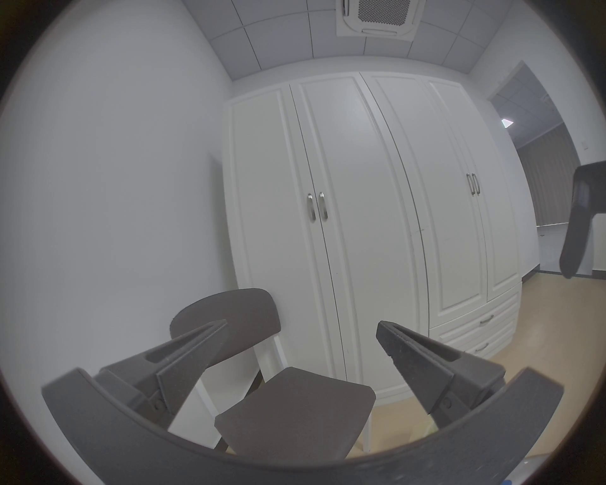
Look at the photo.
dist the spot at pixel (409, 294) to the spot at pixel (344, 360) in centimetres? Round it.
40 centimetres
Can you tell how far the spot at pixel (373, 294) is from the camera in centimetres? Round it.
60 centimetres
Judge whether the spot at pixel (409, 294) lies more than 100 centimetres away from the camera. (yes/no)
no
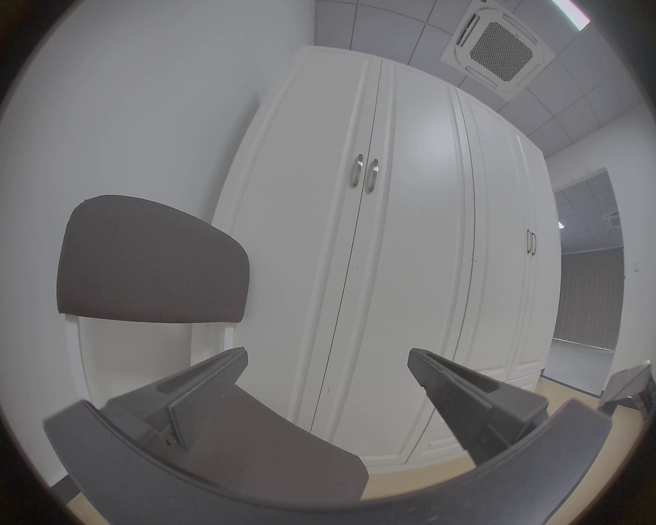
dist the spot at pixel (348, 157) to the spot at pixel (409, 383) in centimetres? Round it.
69 centimetres
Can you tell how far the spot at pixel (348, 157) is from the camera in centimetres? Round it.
47 centimetres
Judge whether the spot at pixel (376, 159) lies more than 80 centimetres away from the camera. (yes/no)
no
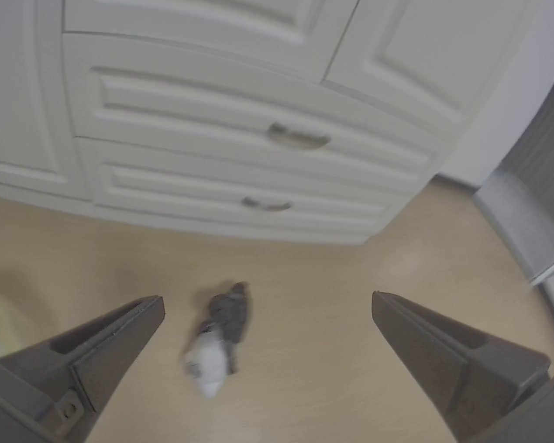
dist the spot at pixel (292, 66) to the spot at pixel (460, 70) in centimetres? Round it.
34 centimetres
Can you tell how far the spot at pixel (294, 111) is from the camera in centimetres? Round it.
34 centimetres
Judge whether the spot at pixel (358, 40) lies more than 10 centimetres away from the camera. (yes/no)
yes
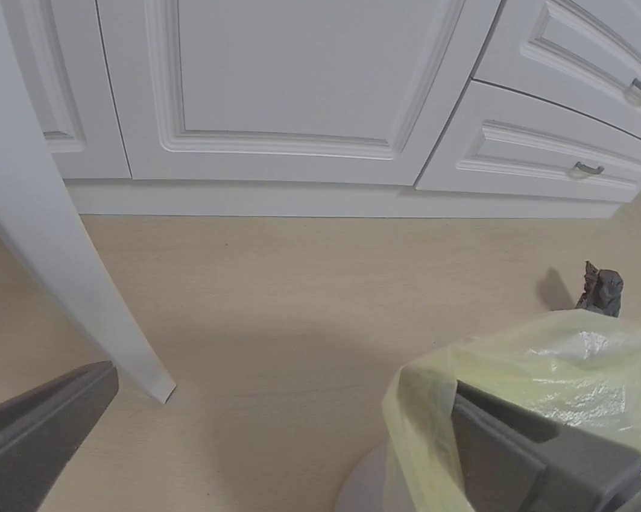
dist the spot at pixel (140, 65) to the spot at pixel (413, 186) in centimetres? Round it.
41 centimetres
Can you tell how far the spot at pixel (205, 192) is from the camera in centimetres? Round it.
41 centimetres
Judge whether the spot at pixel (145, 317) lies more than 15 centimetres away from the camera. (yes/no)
yes
